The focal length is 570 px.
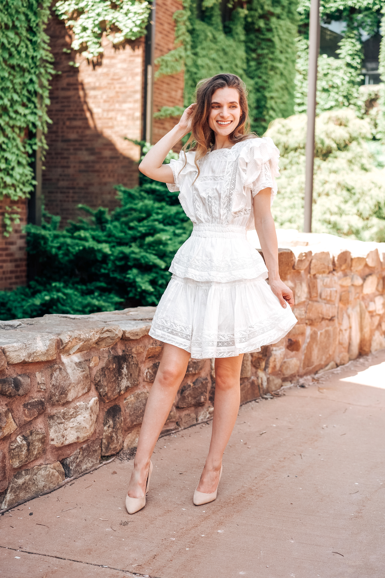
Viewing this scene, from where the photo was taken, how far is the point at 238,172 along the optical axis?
230 centimetres

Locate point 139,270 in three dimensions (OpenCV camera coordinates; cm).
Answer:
(-65, -22, 692)

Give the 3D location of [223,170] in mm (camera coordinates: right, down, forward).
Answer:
(126, -490, 2348)

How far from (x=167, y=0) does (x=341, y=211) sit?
544 centimetres

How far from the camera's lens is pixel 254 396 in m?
3.96

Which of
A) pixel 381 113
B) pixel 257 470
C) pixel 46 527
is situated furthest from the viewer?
pixel 381 113

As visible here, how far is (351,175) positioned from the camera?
1216 centimetres

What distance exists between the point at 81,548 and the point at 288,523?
81 centimetres

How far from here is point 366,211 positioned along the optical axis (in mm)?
11969

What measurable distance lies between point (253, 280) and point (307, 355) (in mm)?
2402

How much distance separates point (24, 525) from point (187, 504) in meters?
0.66

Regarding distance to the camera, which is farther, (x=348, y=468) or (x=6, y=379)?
(x=348, y=468)

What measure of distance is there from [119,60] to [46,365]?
7.83 m

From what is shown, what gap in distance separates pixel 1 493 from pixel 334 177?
36.8 feet

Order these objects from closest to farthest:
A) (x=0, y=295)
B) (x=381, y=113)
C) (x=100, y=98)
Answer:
1. (x=0, y=295)
2. (x=100, y=98)
3. (x=381, y=113)

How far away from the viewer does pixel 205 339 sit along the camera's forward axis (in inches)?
88.3

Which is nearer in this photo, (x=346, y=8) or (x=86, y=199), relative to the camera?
(x=86, y=199)

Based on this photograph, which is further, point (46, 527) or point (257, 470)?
point (257, 470)

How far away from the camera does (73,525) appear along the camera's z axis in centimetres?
215

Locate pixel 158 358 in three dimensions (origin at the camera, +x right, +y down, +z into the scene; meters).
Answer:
(-0.18, 0.37, 3.08)

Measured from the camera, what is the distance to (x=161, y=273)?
6.86m

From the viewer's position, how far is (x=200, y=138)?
2.43 meters

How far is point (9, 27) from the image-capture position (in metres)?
6.98
